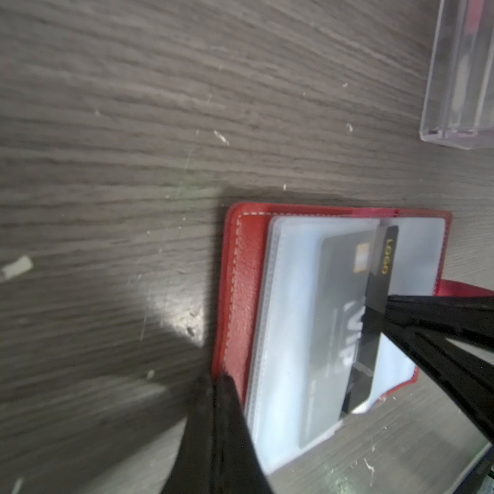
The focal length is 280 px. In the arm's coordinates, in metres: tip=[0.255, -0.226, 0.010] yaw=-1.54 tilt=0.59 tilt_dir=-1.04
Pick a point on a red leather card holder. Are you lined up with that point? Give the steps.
Red leather card holder: pixel (244, 278)
Going straight down, the gripper lands at: (202, 391)
Offset right in the picture ≈ 0.013 m
Offset up in the picture ≈ 0.039 m
Picture right, in the arm's axes = (cos(yaw), sin(yaw)) = (cos(-1.54), sin(-1.54)) = (0.031, -1.000)
Picture up, in the arm's axes = (-sin(yaw), cos(yaw)) = (1.000, 0.031)
Move = offset right · picture right + offset up · picture up = 0.013 · (0.031, -1.000) + 0.039 · (1.000, 0.031) = (0.039, -0.012) m
New position = tip + move = (0.255, -0.226) + (0.039, -0.012) = (0.294, -0.238) m
Distance to move = √(0.039² + (-0.012)²) = 0.041 m
Lined up (within 0.02 m)? 0.041 ≥ 0.02, so no
